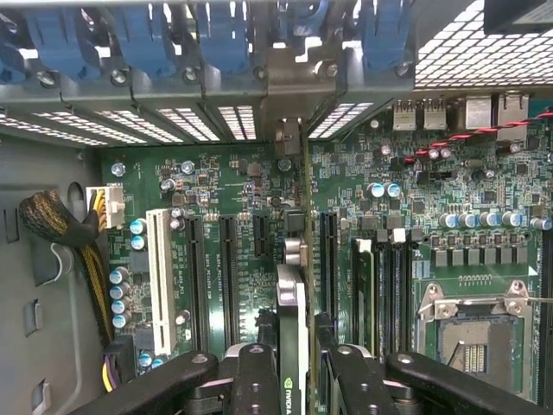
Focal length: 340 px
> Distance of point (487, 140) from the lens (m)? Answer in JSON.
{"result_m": 0.189}
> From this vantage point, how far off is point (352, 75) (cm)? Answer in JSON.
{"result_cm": 9.9}
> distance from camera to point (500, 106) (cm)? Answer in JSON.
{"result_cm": 18.1}
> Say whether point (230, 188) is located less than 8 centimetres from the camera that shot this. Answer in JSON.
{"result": false}
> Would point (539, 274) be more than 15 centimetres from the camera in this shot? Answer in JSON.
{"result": true}
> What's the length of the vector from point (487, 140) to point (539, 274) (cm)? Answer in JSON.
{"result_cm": 10.1}
